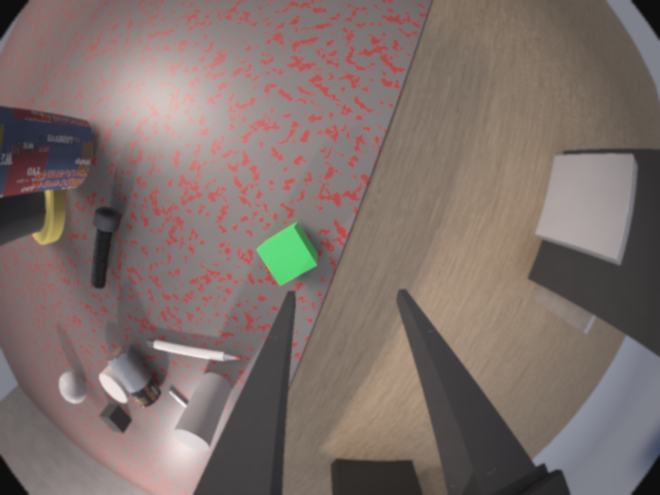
Input: Compute the depth of the cube at 288,254 in camera coordinates. Use m. Use a full sentence.
Output: Measured from the camera, the cube at 288,254 is 0.133 m away.
Input: Determine the distance from the battery at 134,375 to pixel 146,314. Use m. Use a full sentence.
Output: The Euclidean distance from the battery at 134,375 to pixel 146,314 measures 0.070 m.
Input: What's farther from the viewpoint: the bolt at 103,243 or the battery at 134,375? Use a full sentence.
Output: Of the bolt at 103,243 and the battery at 134,375, the camera is farther from the battery.
Input: So how far away from us is the block at 118,416 in this picture? Use m. Use a full sentence.
Output: The estimated depth of the block at 118,416 from the camera is 0.186 m.
Input: Which of the pen at 191,351 and the cylinder at 203,413 is the camera farther from? Use a full sentence.
Output: Comparing the pen at 191,351 with the cylinder at 203,413, the object at greater depth is the pen.
Input: As seen in the photo, which lies farther from the camera: pixel 519,392 or pixel 476,307? Use a full sentence.
Output: Of the pair pixel 519,392 and pixel 476,307, the one farther out is pixel 519,392.
Input: Which is further into the scene, pixel 146,314 or pixel 411,274? Use a full sentence.
Output: Of pixel 146,314 and pixel 411,274, the more distant from the viewpoint is pixel 411,274.
